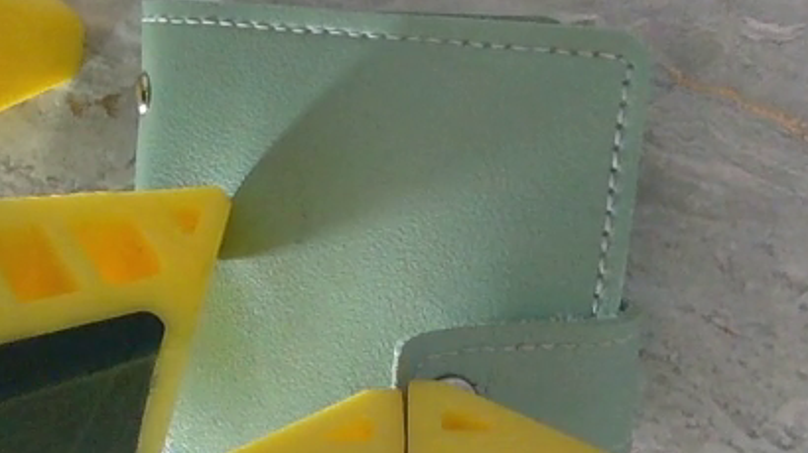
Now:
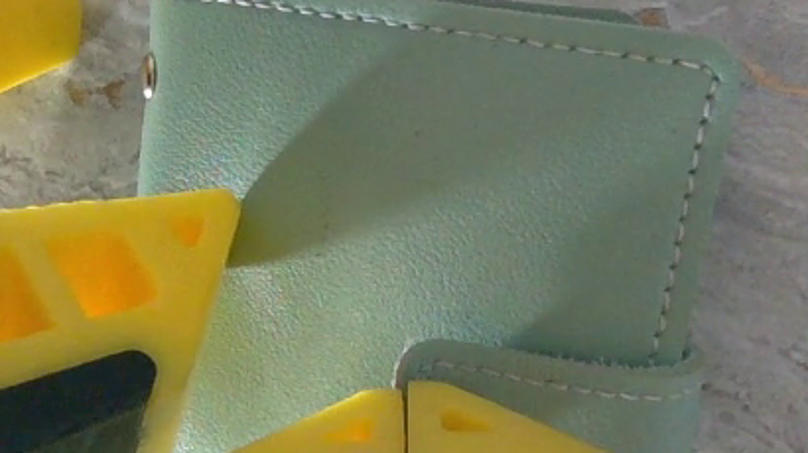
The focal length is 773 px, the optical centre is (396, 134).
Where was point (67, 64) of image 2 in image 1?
[70, 79]
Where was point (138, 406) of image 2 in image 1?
[151, 355]
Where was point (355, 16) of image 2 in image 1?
[322, 30]
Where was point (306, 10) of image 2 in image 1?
[280, 27]
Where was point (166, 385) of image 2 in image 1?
[173, 340]
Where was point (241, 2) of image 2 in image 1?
[224, 23]
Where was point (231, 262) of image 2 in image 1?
[223, 252]
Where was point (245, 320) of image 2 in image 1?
[233, 300]
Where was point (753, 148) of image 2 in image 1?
[674, 140]
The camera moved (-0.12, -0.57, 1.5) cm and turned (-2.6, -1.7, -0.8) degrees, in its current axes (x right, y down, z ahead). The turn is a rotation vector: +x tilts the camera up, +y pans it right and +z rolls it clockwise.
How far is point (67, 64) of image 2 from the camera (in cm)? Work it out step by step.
In image 1: (70, 79)
Lens distortion: small
With the camera's turn undone = (70, 79) rotated by (2.6, 1.7, 0.8) degrees = (96, 40)
Parallax in x = 96 - 67 = 29 px
Pixels from centre = 96 - 396 = -300 px
Depth = (focal length · move right - pixels from centre · move ahead) / parallax = (773 · (-0.12) - (-300) · 1.5) / 29 = (-92.76 - (-450)) / 29 = 357.24 / 29 = 12.3 cm
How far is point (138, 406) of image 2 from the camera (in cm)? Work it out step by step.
In image 1: (151, 355)
Lens distortion: small
With the camera's turn undone = (151, 355) rotated by (2.6, 1.7, 0.8) degrees = (176, 313)
Parallax in y = 313 - 406 = -93 px
Pixels from centre = 313 - 134 = 179 px
Depth = (focal length · move down - pixels from centre · move ahead) / parallax = (773 · (-0.57) - 179 · 1.5) / (-93) = (-440.61 - 268.5) / (-93) = -709.11 / (-93) = 7.6 cm
